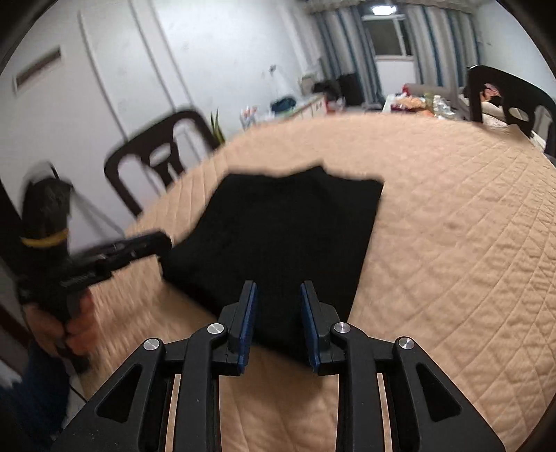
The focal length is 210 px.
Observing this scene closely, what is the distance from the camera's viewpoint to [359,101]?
3017 mm

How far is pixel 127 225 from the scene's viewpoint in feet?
3.810

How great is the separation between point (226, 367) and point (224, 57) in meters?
2.300

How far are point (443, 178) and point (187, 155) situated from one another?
1.702 meters

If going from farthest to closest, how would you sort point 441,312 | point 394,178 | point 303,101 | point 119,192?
point 303,101 > point 119,192 > point 394,178 > point 441,312

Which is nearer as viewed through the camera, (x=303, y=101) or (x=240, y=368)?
(x=240, y=368)

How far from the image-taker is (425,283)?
0.133 m

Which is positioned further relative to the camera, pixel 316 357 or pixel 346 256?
pixel 346 256

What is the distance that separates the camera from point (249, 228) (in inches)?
8.17

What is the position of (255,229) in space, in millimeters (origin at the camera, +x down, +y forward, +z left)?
(-3, 204, 20)

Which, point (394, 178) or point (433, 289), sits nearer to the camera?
point (433, 289)

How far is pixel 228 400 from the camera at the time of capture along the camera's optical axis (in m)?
0.116

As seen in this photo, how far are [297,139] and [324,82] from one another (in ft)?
11.056

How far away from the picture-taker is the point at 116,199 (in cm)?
107.5

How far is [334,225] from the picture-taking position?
0.179 m

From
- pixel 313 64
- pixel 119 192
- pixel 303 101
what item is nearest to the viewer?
pixel 119 192

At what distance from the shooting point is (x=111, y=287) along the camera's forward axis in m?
0.258

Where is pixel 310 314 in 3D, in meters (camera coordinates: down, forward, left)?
(0.037, 0.091, -0.015)

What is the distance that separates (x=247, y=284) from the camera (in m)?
0.118

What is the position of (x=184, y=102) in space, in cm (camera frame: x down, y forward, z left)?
(-102.2, 133.1, 72.2)

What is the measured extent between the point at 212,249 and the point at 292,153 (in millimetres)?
255

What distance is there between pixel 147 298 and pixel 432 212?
1.107 ft

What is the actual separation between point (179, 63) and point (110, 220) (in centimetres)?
131.3
